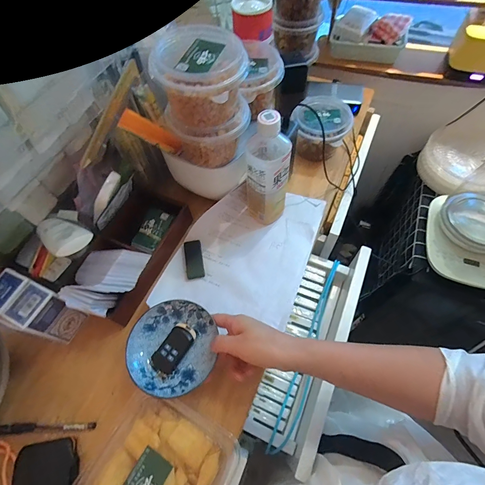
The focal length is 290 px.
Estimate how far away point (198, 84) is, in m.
0.331
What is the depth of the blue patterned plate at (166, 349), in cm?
39.4
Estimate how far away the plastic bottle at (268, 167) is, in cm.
46.3
